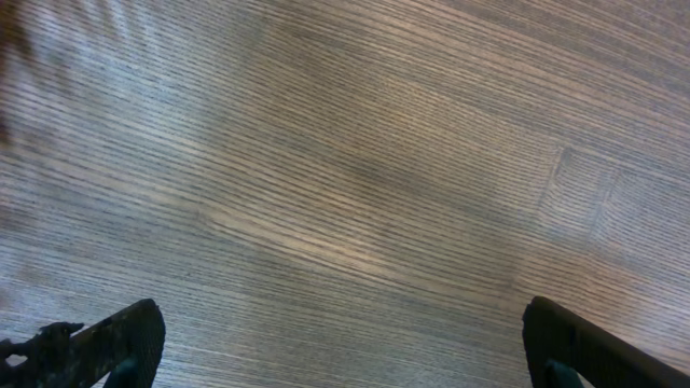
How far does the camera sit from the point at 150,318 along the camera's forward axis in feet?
0.293

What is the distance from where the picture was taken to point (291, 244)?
0.170m

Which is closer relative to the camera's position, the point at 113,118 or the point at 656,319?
the point at 113,118

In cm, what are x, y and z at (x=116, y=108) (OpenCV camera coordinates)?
(-10.1, -3.9, 15.4)

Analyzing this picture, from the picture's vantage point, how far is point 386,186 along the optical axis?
0.571 ft

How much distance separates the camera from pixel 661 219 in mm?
199

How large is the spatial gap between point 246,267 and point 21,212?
0.100 metres

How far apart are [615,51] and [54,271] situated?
299 mm

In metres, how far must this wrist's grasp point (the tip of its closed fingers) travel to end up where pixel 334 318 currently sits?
0.086

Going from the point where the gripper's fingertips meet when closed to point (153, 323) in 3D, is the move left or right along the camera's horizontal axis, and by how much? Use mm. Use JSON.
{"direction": "left", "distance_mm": 49}

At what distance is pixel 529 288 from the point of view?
0.626 ft

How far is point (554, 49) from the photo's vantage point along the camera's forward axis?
180mm

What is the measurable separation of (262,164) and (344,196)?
4.2 centimetres

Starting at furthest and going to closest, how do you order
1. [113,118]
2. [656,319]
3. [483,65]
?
1. [656,319]
2. [483,65]
3. [113,118]

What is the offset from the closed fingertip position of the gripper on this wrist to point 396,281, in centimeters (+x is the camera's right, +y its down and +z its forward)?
(2.7, 1.1, 8.4)

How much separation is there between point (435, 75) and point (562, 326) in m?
0.130

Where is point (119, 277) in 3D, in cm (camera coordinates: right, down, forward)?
(-10.5, 3.8, 16.1)

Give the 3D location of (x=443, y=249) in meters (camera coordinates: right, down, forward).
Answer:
(0.051, 0.028, 0.182)

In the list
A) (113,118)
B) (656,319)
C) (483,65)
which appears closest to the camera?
(113,118)

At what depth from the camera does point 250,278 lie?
0.169 meters

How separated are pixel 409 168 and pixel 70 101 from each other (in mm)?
156

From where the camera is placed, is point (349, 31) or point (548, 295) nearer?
point (349, 31)

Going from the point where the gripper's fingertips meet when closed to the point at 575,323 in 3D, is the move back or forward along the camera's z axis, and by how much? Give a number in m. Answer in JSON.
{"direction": "back", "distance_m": 0.021}

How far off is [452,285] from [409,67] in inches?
4.46

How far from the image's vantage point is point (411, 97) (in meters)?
0.172

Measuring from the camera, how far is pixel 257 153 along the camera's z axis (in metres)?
0.164
